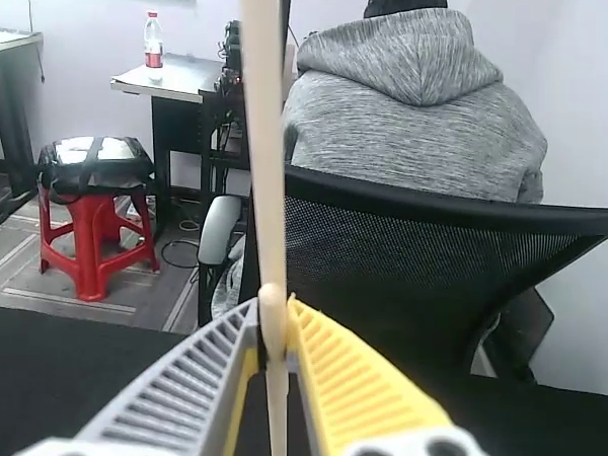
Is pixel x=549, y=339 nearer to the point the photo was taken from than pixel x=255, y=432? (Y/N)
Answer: N
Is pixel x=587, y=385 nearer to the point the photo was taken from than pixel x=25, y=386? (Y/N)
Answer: N
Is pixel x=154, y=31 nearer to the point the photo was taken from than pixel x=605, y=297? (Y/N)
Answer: N
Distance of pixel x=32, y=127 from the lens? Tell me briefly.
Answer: It's 202.9 centimetres away.
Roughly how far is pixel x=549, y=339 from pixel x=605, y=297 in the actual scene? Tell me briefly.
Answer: Estimated: 23.6 centimetres.
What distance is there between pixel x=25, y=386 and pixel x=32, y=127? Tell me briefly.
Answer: My estimate is 192.0 centimetres.
